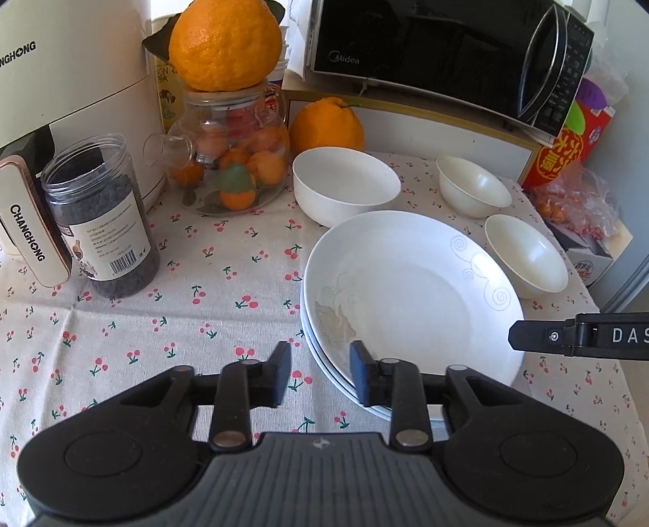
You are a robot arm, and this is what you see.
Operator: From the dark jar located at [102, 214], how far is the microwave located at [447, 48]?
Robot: 0.431 m
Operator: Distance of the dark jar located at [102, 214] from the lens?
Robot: 0.163 m
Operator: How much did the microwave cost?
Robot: Can't tell from the photo
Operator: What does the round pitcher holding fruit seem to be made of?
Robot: Clear glass
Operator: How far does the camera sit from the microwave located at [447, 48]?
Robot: 0.316 m
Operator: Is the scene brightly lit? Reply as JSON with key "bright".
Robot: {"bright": true}
